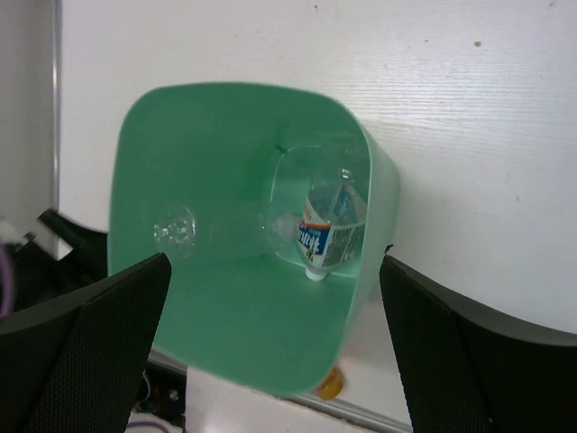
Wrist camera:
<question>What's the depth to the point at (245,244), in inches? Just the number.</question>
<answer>18.0</answer>
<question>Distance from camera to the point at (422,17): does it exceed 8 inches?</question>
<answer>Yes.</answer>
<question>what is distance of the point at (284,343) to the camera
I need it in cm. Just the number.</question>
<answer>30.2</answer>
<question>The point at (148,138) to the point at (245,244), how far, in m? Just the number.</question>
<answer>0.204</answer>
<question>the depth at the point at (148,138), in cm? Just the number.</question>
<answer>28.9</answer>
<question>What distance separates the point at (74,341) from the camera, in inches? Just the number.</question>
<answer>3.4</answer>
